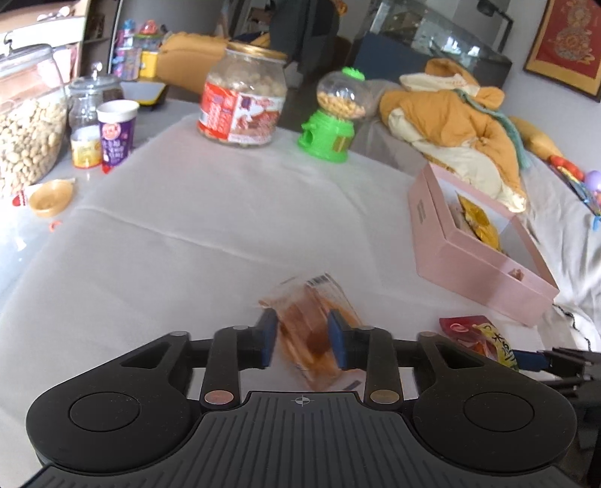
Prompt: distance camera the green plastic candy dispenser at (326,139)
Measure in cm. Leave out the unit.
Response: 40.6

Prompt: For this image, is the camera closer to point (265,468) or not, when compared with point (301,42)?
Response: Yep

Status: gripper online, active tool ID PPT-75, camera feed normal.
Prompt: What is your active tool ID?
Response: My active tool ID is PPT-75.

Prompt: How much more remote from the camera is point (318,67) than the tablecloth at (209,232) in cm? Leave out the unit.
Response: 108.0

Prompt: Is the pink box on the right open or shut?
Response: The pink box is open.

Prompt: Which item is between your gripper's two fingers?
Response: A clear-wrapped brownish packet

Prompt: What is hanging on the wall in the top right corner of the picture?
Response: A red framed picture

Prompt: Camera distance of point (479,104) in cm? Leave out the unit.
Response: 98.4

